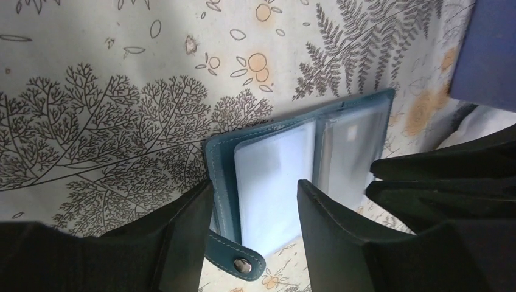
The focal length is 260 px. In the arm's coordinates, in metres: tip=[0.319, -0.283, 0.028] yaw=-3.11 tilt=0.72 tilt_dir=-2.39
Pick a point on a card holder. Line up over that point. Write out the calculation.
Card holder: pixel (264, 155)
Going straight down, the gripper lands at: (247, 174)
Offset right in the image ~ 0.012 m
Offset up in the image ~ 0.011 m
Image right, in the arm's axes = (cos(yaw), sin(yaw)) = (cos(-3.11), sin(-3.11)) = (-1.000, -0.032)
Image up, in the arm's axes = (-sin(yaw), cos(yaw)) = (0.032, -1.000)
Move = offset right * image right + offset up * image up = 0.012 * (-1.000, -0.032) + 0.011 * (0.032, -1.000) = (-0.012, -0.011) m
Goal = tip + move = (0.319, -0.283) + (-0.012, -0.011) = (0.307, -0.294) m
Distance to move = sqrt((-0.012)**2 + (-0.011)**2) = 0.016 m
Lined up already (within 0.02 m)? 0.016 < 0.02, so yes
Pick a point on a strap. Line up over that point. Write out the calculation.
Strap: pixel (226, 252)
Going straight down, the gripper lands at: (247, 174)
Offset right in the image ~ -0.031 m
Offset up in the image ~ -0.015 m
Image right, in the arm's axes = (cos(yaw), sin(yaw)) = (cos(-3.11), sin(-3.11)) = (-1.000, -0.032)
Image up, in the arm's axes = (-sin(yaw), cos(yaw)) = (0.032, -1.000)
Move = offset right * image right + offset up * image up = -0.031 * (-1.000, -0.032) + (-0.015) * (0.032, -1.000) = (0.031, 0.016) m
Goal = tip + move = (0.319, -0.283) + (0.031, 0.016) = (0.350, -0.267) m
Distance to move = sqrt(0.031**2 + 0.016**2) = 0.035 m
Lined up already (within 0.02 m)? 0.035 >= 0.02, so no
